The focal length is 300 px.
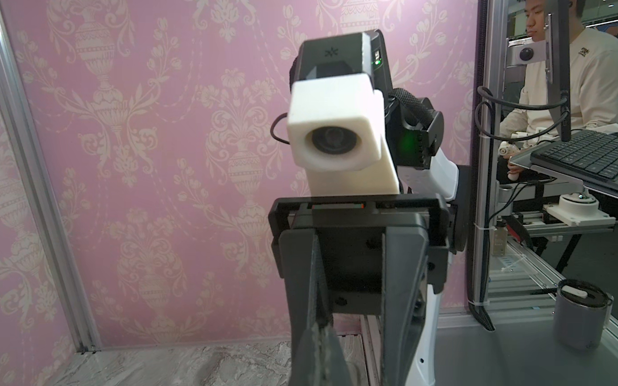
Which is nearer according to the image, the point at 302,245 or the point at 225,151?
the point at 302,245

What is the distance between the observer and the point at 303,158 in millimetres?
132

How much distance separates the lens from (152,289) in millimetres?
814

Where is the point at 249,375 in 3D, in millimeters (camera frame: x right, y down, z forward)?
(-127, 365, 681)

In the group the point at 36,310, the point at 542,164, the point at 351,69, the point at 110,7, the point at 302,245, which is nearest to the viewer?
the point at 351,69

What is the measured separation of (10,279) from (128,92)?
1.459ft

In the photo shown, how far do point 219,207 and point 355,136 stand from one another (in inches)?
25.93

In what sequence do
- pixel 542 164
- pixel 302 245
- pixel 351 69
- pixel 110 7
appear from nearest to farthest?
pixel 351 69 < pixel 302 245 < pixel 542 164 < pixel 110 7

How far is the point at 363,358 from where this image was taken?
0.686 metres

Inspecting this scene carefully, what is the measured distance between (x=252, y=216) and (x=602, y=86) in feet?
4.239

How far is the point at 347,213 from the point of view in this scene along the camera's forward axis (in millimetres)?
165

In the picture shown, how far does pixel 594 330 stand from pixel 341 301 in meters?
0.728

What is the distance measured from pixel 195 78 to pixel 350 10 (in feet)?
1.153

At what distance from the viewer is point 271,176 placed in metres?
0.705

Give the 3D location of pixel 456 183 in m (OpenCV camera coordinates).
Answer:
(0.223, -0.014, 0.446)

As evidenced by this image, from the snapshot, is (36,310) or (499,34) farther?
(36,310)

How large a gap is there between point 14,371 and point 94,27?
69.3cm

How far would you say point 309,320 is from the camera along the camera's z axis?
0.134 meters

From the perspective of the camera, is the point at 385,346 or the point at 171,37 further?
the point at 171,37

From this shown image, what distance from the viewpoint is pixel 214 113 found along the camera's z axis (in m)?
0.666

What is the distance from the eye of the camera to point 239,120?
0.668 meters

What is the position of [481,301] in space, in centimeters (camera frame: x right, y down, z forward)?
(43.4, 25.2, 75.5)

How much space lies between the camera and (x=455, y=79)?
2.019 ft
